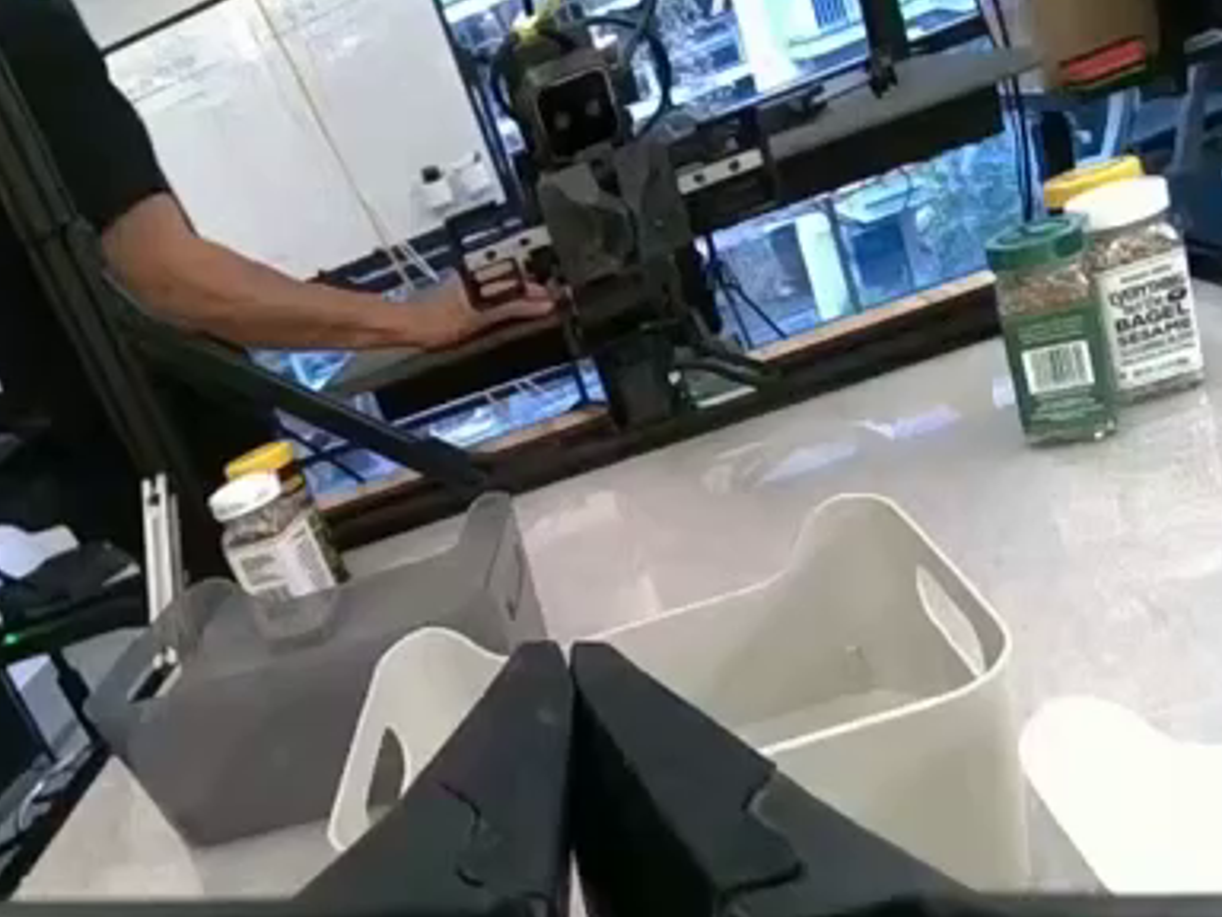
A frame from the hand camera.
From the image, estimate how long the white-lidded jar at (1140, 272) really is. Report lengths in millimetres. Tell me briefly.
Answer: The true length of the white-lidded jar at (1140, 272), not its pixel size, is 110 millimetres.
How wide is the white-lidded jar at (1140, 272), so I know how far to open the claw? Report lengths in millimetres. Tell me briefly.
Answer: The white-lidded jar at (1140, 272) is roughly 44 millimetres across.
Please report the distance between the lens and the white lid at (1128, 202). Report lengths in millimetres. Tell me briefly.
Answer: From where the picture was taken, the white lid at (1128, 202) is about 514 millimetres away.
